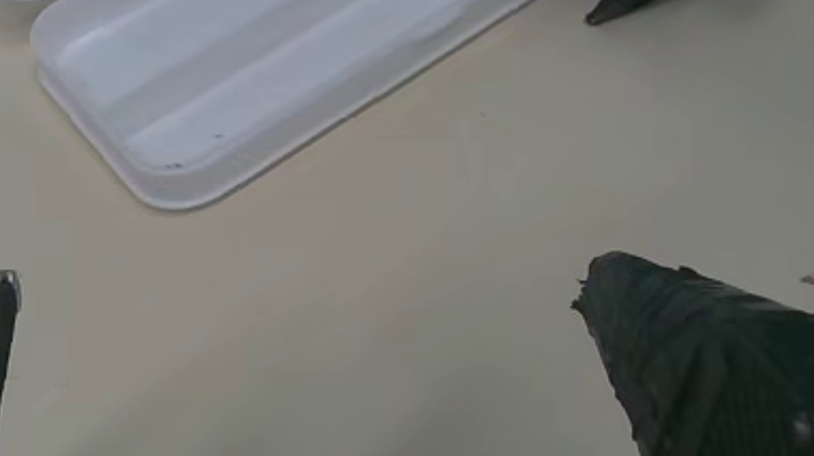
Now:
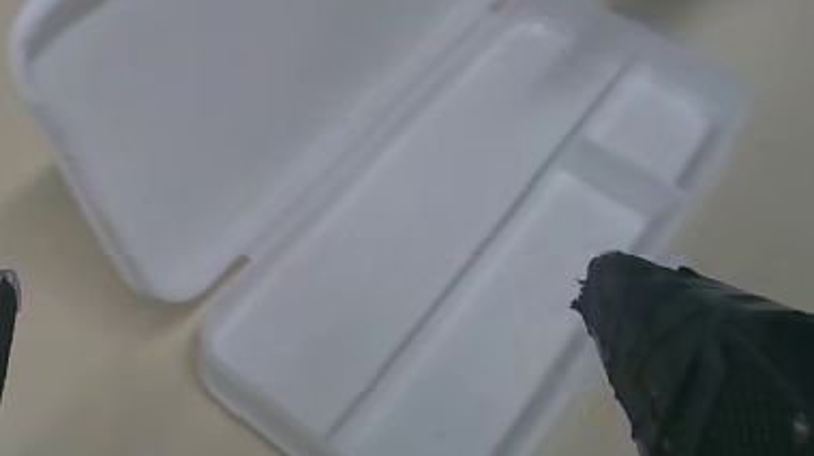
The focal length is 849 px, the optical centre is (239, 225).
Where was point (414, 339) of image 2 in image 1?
hidden
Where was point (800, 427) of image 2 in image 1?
on the gripper
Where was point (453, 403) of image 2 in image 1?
hidden
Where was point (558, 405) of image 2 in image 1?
out of view
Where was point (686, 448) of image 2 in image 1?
on the gripper
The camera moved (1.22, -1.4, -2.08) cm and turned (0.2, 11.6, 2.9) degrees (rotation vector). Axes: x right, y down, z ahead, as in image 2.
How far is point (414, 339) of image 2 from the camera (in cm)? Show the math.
Match in image 1: hidden, so can't triangulate
Depth ≈ 23.8 cm
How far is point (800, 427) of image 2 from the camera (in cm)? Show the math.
Match in image 1: it moves with the camera, so can't triangulate
Depth ≈ 6.5 cm
